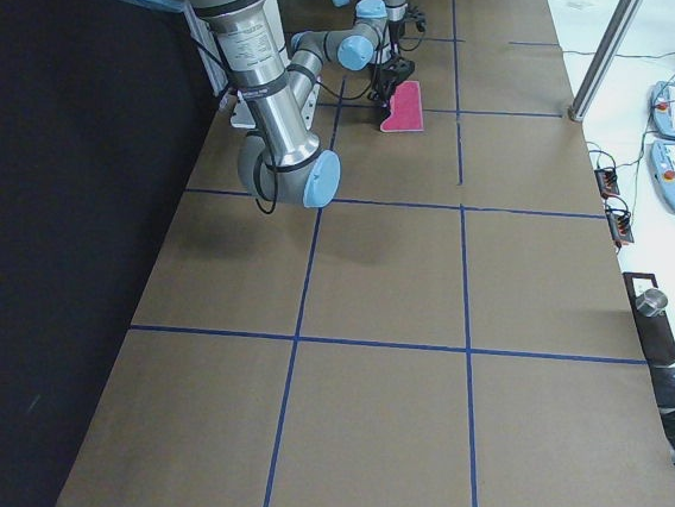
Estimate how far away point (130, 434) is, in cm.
90.8
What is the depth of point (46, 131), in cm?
83.3
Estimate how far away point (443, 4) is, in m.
1.85
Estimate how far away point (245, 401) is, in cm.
94.2
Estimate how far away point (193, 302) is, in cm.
107.2
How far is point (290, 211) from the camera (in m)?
1.23
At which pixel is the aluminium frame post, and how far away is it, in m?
(607, 56), 1.231 m
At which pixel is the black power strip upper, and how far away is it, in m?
(606, 177), 1.377 m
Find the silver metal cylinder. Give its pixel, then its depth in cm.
(650, 302), 108.2 cm
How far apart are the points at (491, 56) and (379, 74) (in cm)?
63.6
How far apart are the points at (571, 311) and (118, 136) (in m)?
1.18
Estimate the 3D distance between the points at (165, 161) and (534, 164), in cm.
112.2
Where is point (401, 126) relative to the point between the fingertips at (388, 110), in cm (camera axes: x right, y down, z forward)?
4.3, 3.8, 6.4
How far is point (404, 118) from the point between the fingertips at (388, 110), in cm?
10.6
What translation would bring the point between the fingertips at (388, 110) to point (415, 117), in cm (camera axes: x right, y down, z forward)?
9.2, 0.1, 9.5
